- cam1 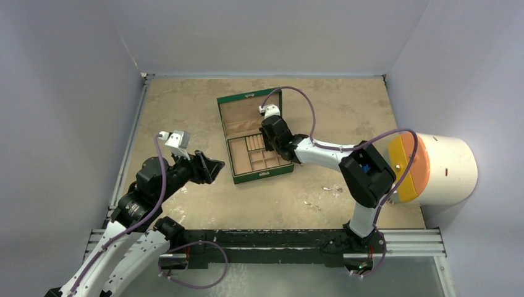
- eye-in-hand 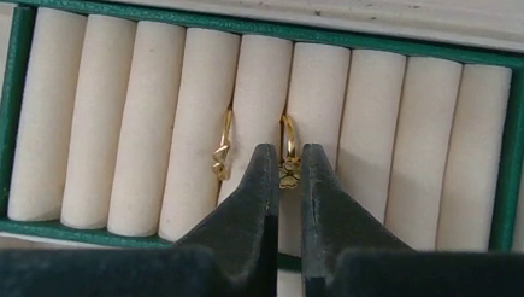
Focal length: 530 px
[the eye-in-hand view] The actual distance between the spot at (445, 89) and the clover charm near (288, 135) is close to 4.7 cm.
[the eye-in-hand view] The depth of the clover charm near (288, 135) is 14.9 cm.
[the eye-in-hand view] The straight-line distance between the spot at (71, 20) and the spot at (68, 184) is 4.8 cm.
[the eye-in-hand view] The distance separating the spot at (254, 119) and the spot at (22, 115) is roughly 6.8 cm.
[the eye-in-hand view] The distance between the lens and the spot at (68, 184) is 15.8 cm.
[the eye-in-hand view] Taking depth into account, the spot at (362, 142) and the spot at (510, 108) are 4.4 cm apart.
